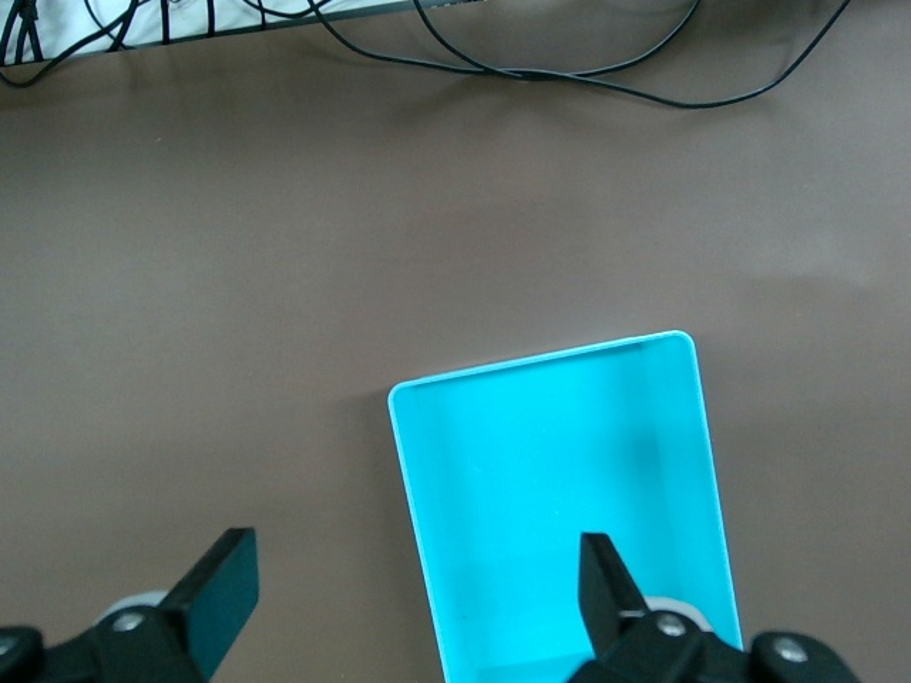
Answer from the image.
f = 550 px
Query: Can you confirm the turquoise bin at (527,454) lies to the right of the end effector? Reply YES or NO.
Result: YES.
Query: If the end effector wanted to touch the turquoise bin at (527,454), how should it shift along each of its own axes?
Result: Right: 3.1 inches, then down: 3.4 inches, then forward: 13.9 inches.
